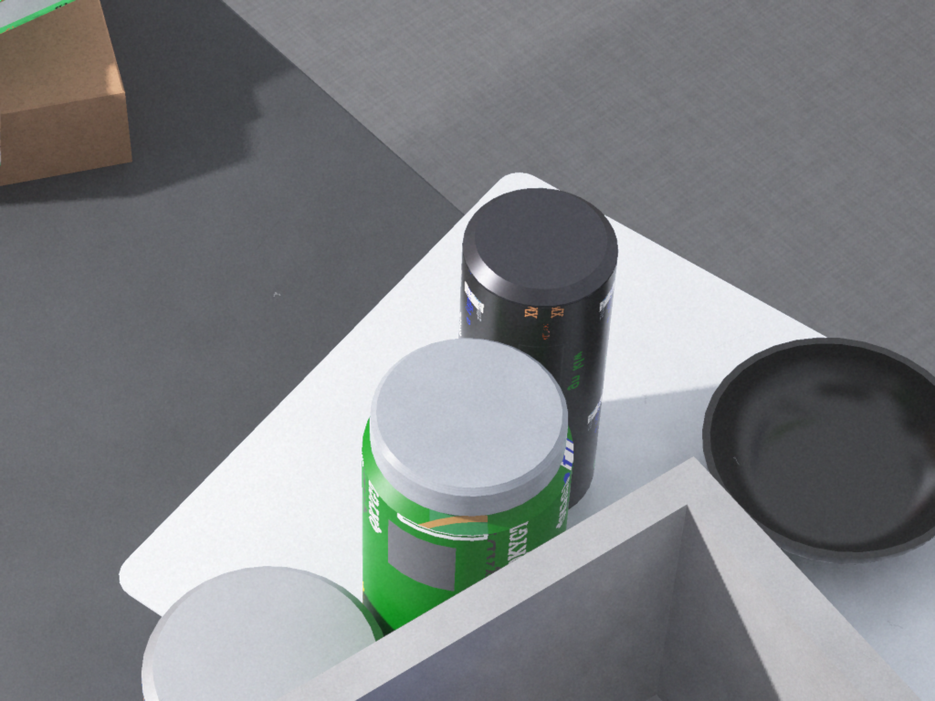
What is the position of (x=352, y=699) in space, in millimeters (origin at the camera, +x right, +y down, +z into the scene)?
(-34, 105, 793)

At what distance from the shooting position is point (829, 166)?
2284 millimetres

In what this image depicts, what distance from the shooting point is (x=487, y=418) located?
86.0 cm

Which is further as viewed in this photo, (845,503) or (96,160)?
(96,160)

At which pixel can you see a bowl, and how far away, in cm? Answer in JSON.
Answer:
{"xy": [828, 448], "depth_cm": 100.1}

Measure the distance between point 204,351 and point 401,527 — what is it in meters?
0.19

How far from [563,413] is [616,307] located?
19.0 cm

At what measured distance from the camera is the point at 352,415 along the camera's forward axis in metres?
1.01

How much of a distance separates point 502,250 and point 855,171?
4.713 ft

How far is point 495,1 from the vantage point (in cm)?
240.0

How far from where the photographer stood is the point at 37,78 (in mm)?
1058

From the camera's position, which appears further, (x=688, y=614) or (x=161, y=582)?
(x=161, y=582)

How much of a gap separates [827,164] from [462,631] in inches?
60.20

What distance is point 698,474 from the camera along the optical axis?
2.785ft

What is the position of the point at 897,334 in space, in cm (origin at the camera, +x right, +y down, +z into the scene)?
(35.4, -1.3, 216.9)

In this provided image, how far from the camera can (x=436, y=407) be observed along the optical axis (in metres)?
0.86

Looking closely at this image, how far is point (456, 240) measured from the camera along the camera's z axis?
1066 millimetres
